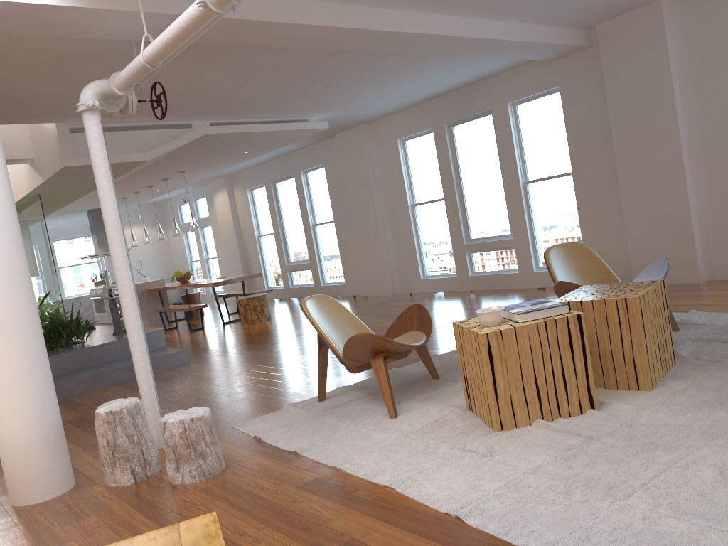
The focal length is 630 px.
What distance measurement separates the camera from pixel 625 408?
313cm

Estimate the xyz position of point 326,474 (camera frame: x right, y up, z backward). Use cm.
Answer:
(-18, -97, -303)

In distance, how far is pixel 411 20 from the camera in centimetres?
514

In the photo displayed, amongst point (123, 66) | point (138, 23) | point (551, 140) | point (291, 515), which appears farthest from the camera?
point (551, 140)

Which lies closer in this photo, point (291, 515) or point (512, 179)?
point (291, 515)

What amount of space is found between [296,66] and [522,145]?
10.9 ft

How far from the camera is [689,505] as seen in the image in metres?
2.16

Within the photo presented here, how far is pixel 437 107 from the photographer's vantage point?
8.70m

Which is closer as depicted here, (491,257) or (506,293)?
(506,293)

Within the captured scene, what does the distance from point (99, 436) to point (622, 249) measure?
5725 mm

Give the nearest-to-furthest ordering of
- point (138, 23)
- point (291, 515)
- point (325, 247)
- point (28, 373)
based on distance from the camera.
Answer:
point (291, 515) → point (28, 373) → point (138, 23) → point (325, 247)

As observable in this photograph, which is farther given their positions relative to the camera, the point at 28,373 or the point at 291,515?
the point at 28,373

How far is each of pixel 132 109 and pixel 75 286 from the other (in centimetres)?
1294

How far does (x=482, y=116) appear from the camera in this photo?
8.21 meters

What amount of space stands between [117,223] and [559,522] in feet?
9.73

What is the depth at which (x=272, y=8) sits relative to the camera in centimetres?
432

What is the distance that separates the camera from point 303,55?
5535mm

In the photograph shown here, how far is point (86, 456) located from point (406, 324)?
2261mm

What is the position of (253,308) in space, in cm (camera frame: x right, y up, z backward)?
(-165, -52, -940)

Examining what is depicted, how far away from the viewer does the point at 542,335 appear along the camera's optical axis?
316cm

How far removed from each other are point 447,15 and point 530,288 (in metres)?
3.78

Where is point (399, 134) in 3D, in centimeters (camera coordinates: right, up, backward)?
(52, 207, -937)

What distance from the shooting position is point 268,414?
14.0 feet
